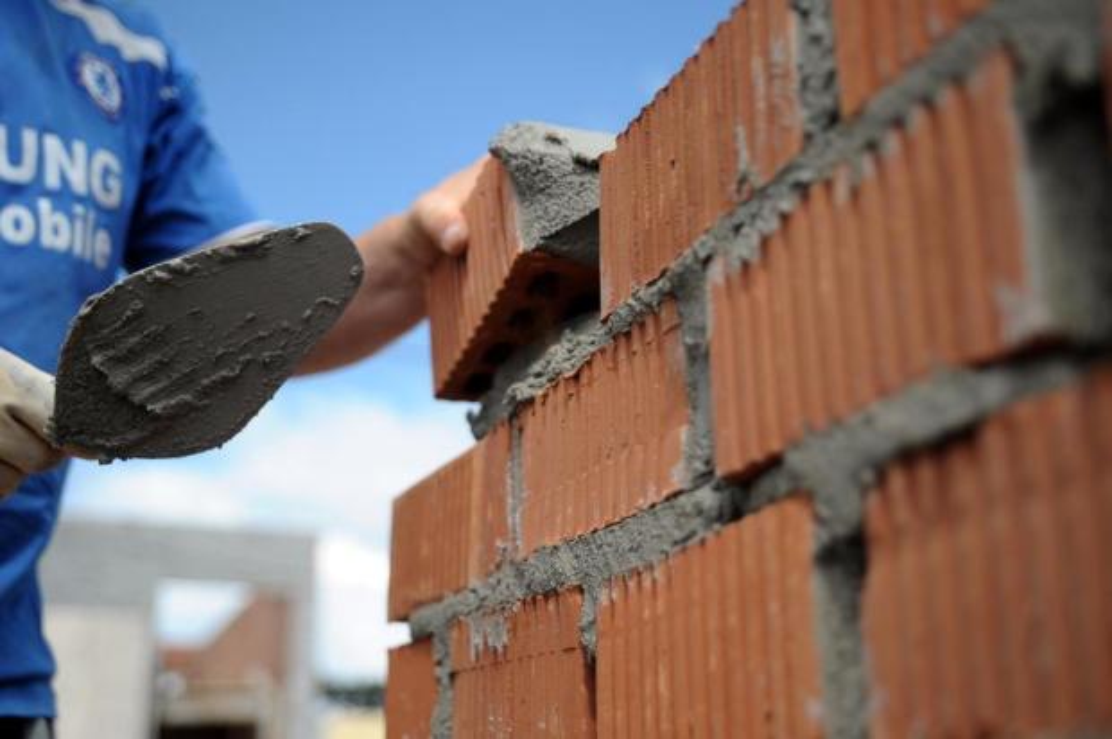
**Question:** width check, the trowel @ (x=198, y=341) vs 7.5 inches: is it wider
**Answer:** no

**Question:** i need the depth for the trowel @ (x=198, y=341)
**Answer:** about 47.7 inches

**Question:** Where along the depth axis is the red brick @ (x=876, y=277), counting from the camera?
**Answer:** about 33.9 inches

